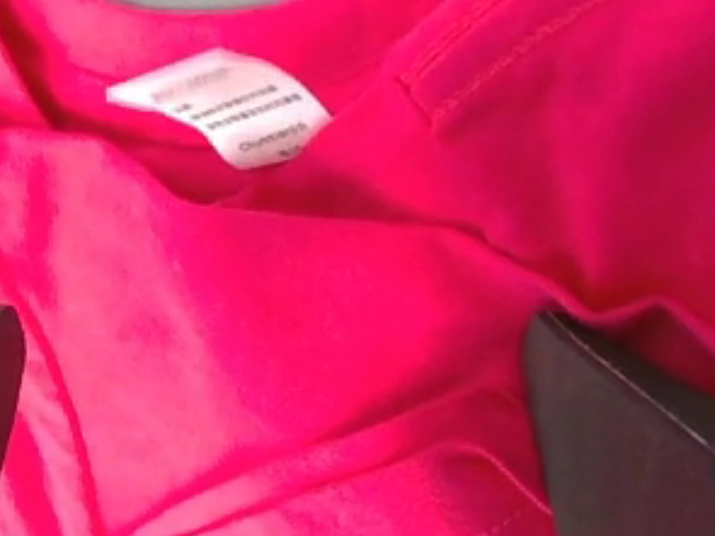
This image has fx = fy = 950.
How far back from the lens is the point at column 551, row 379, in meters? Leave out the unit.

0.140

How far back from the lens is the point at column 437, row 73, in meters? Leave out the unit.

0.139

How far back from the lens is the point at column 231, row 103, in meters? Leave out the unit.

0.165

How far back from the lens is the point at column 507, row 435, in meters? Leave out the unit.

0.145

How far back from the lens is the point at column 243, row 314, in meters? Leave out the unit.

0.159

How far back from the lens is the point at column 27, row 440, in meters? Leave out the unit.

0.207

